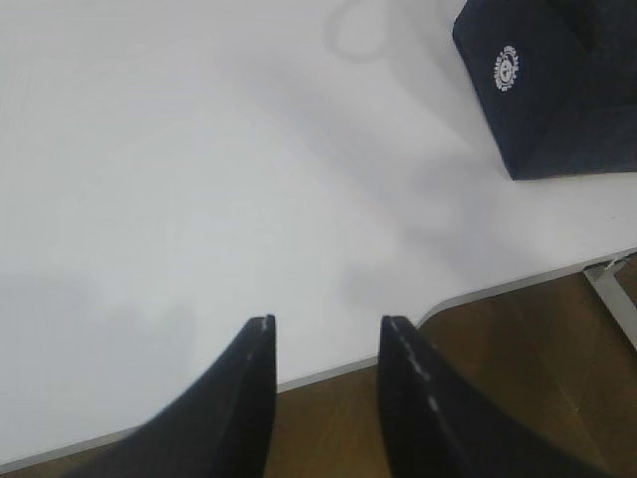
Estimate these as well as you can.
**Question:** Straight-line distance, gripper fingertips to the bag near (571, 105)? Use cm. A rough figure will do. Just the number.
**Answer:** 31

